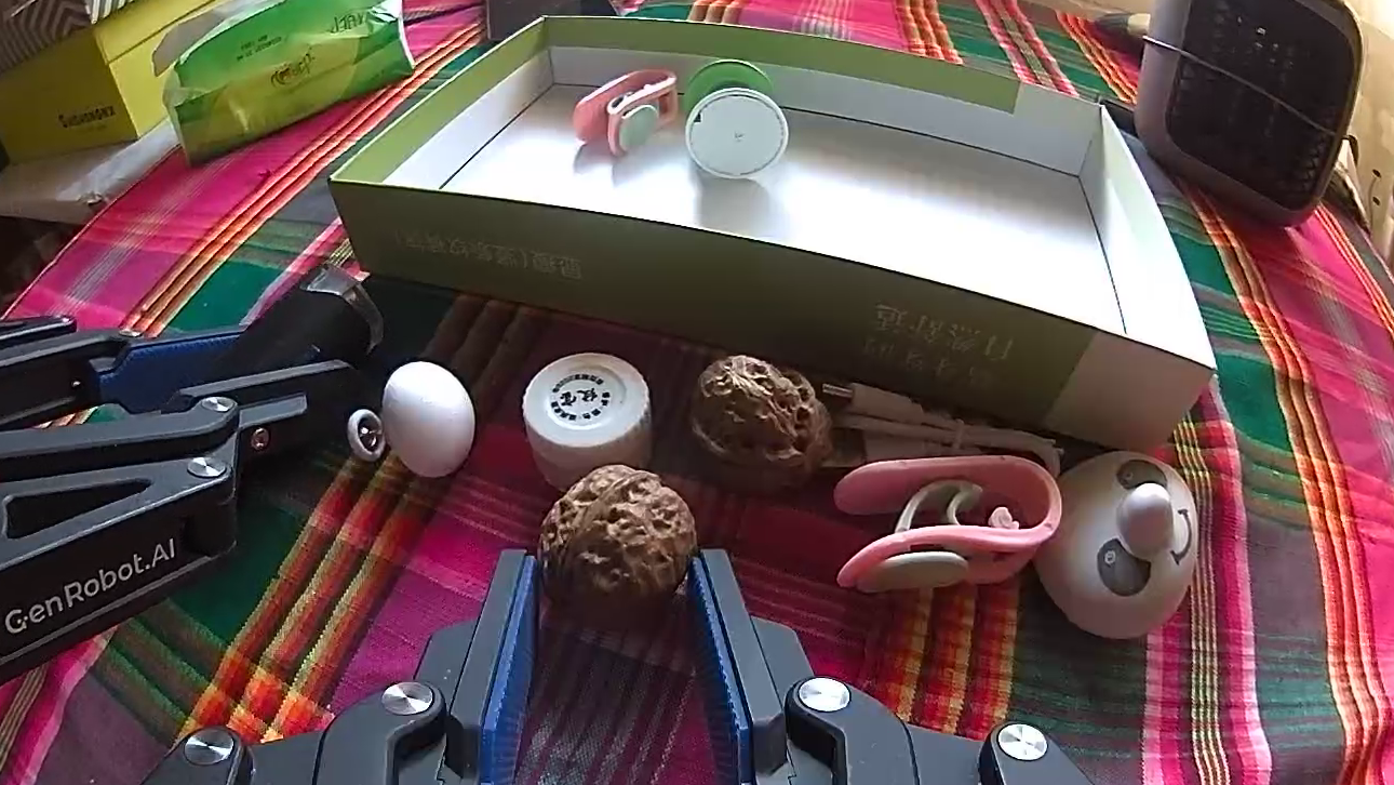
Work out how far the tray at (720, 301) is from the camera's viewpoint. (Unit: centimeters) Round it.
Roughly 15 cm.

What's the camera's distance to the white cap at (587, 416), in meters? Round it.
Roughly 0.14 m.

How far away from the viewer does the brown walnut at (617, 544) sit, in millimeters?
Roughly 111 mm.

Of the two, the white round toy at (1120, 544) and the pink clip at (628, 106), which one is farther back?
The pink clip.

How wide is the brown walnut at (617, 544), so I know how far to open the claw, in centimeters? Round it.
Roughly 3 cm.

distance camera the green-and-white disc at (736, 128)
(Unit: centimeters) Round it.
Roughly 20 cm.

